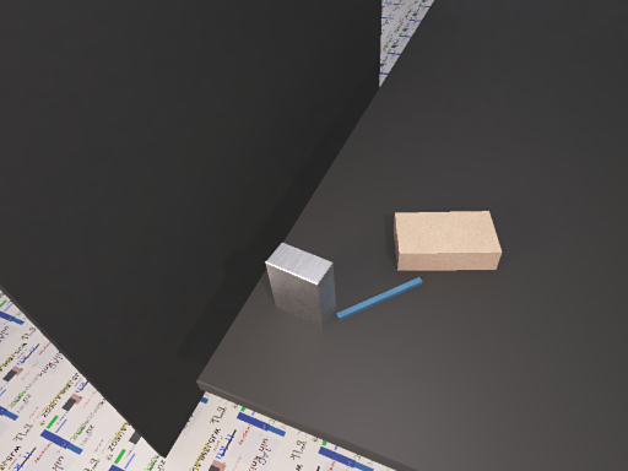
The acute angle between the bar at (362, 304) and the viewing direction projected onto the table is 70°.
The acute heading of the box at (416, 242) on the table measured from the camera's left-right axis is 3°.
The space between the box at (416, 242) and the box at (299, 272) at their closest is 0.126 m.
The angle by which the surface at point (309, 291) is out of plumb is 0°.
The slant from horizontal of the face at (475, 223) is 0°.
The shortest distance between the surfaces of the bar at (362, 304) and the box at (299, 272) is 0.007 m.
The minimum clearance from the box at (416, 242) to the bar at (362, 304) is 0.019 m.
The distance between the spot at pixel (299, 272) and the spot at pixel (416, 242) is 0.222 m.
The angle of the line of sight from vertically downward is 44°.
